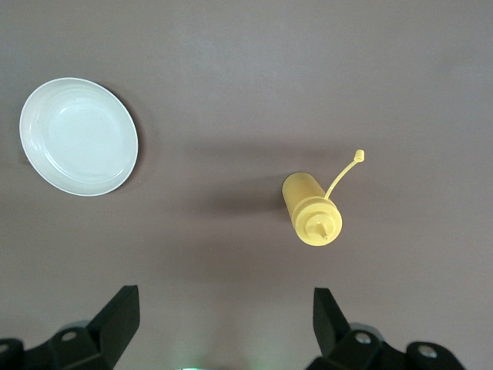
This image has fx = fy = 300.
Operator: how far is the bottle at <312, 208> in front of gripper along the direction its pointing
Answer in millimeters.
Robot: 222 millimeters
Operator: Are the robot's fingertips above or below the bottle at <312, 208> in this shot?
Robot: below
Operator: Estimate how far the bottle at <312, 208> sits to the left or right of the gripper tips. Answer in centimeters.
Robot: right: 9.5 centimeters
